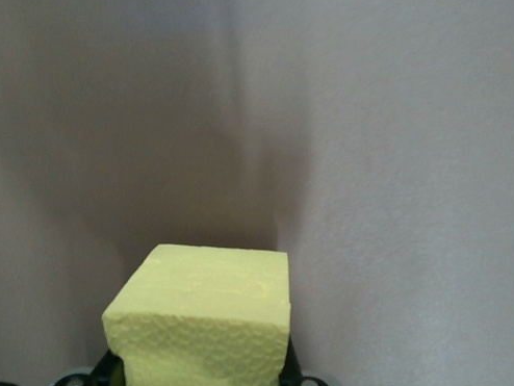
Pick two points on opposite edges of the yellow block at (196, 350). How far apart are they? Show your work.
Actual size: about 5.3 cm
Opposite edges: (111, 350), (285, 350)
Size in pixels = 285 - 111 = 174 px
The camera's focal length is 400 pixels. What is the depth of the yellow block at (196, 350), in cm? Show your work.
Distance = focal length * actual size / size in pixels = 400 * 5.3 / 174 = 12.2 cm
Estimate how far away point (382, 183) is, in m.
0.177
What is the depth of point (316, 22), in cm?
16.1
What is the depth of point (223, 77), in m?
0.171
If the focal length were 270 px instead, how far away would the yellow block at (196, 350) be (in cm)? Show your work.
Distance = focal length * actual size / size in pixels = 270 * 5.3 / 174 = 8.2 cm
